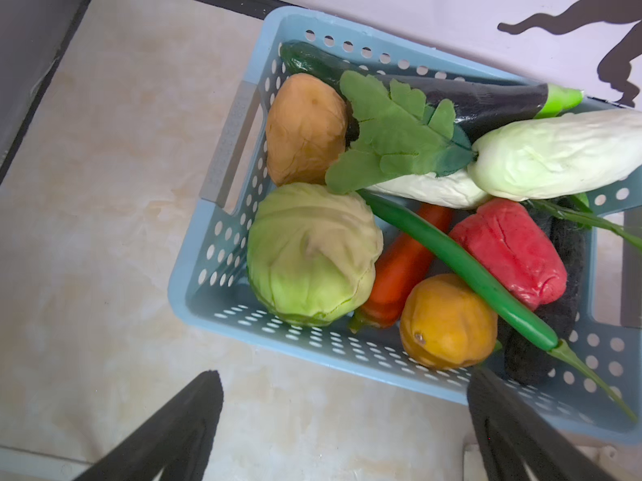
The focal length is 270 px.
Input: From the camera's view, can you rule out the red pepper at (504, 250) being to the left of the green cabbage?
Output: yes
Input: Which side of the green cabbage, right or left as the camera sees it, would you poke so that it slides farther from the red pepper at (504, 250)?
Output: right
